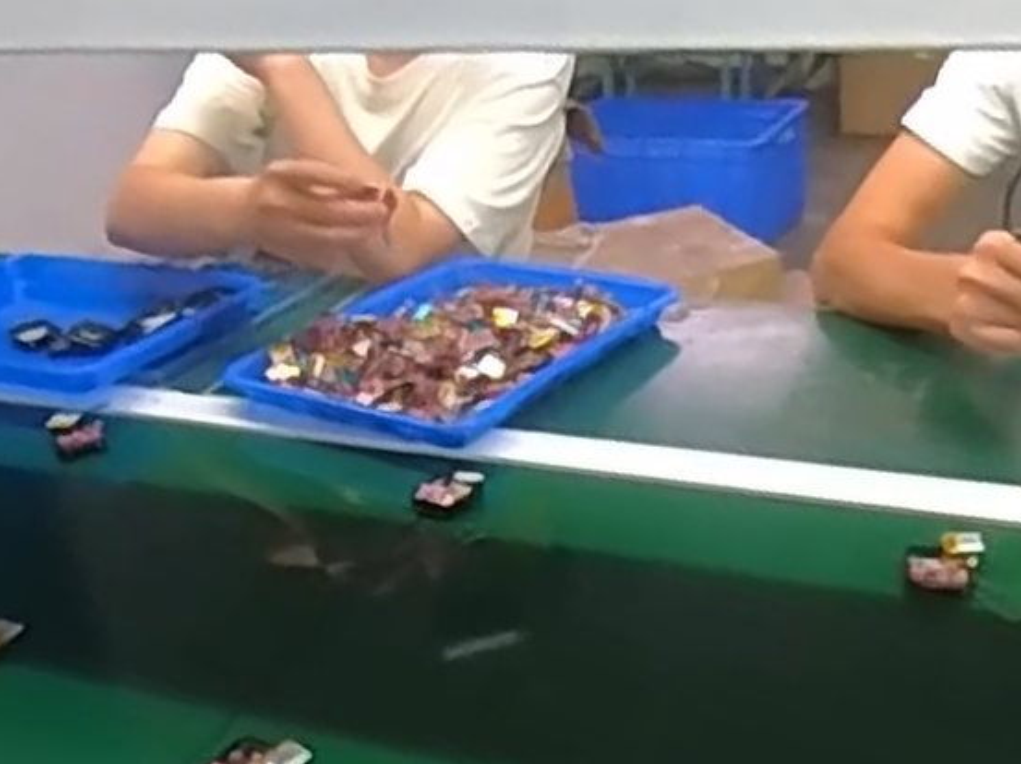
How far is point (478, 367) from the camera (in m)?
1.105
